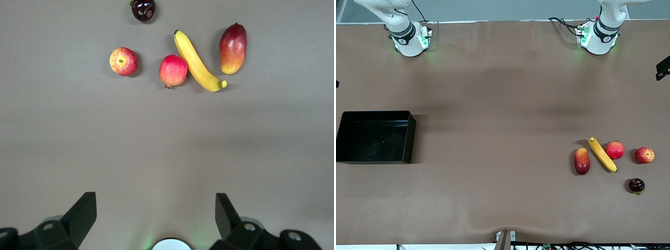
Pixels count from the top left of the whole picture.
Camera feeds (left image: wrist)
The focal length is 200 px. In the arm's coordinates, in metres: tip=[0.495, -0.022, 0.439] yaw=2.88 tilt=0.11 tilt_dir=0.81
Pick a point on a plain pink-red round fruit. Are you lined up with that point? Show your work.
Plain pink-red round fruit: pixel (173, 70)
Spot straight below the gripper: (172, 120)
Offset right in the picture: about 0.006 m
Offset up in the picture: about 0.137 m
Picture right, in the arm's axes = (cos(yaw), sin(yaw)) = (cos(2.88), sin(2.88)) = (-0.966, 0.259)
Picture up, in the arm's axes = (-sin(yaw), cos(yaw)) = (-0.259, -0.966)
Move = offset right * picture right + offset up * picture up = 0.006 * (-0.966, 0.259) + 0.137 * (-0.259, -0.966) = (-0.041, -0.131) m
New position = tip + move = (0.495, -0.022) + (-0.041, -0.131) = (0.454, -0.153) m
Distance to move = sqrt((-0.041)^2 + (-0.131)^2) = 0.137 m
Lined up (within 0.02 m)? 0.137 >= 0.02, so no
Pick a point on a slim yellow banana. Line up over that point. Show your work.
Slim yellow banana: pixel (198, 62)
Spot straight below the gripper: (172, 120)
Offset right in the picture: about 0.071 m
Offset up in the picture: about 0.160 m
Picture right, in the arm's axes = (cos(yaw), sin(yaw)) = (cos(2.88), sin(2.88)) = (-0.966, 0.259)
Picture up, in the arm's axes = (-sin(yaw), cos(yaw)) = (-0.259, -0.966)
Move = offset right * picture right + offset up * picture up = 0.071 * (-0.966, 0.259) + 0.160 * (-0.259, -0.966) = (-0.110, -0.136) m
New position = tip + move = (0.495, -0.022) + (-0.110, -0.136) = (0.385, -0.158) m
Distance to move = sqrt((-0.110)^2 + (-0.136)^2) = 0.175 m
Already lined up (within 0.02 m)? 0.175 >= 0.02, so no
